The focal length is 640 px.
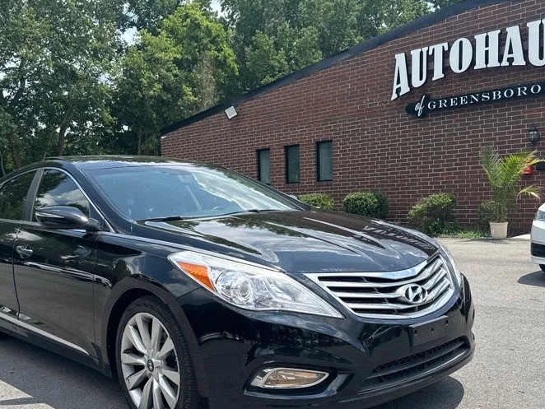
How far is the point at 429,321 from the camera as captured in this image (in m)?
3.27

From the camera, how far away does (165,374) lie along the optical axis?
10.8 ft

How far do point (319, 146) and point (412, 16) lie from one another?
121ft

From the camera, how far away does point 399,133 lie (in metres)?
17.6

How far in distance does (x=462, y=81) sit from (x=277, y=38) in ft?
118

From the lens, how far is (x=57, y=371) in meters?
4.59

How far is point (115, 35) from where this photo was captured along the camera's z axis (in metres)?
40.0

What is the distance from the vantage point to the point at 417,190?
17.3 metres

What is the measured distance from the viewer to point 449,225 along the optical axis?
16.0m

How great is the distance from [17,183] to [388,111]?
1390 centimetres

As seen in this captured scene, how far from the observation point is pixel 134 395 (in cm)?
351

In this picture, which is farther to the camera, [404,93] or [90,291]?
[404,93]

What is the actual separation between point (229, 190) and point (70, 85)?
3062 centimetres

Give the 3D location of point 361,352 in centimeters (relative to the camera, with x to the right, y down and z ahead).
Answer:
(42, 69, 301)

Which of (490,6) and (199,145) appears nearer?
(490,6)

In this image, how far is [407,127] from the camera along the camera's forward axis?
57.3ft

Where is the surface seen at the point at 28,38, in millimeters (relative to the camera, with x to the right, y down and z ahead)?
(-12177, -8300, 31496)

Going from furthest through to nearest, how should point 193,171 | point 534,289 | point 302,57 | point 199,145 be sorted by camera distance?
point 302,57
point 199,145
point 534,289
point 193,171

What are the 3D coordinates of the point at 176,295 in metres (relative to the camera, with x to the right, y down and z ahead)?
(-0.48, 0.46, 3.18)

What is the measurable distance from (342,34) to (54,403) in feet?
159

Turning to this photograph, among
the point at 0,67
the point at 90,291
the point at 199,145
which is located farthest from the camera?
the point at 0,67

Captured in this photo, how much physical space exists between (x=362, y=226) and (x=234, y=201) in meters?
1.01

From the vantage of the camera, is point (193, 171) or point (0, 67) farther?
point (0, 67)
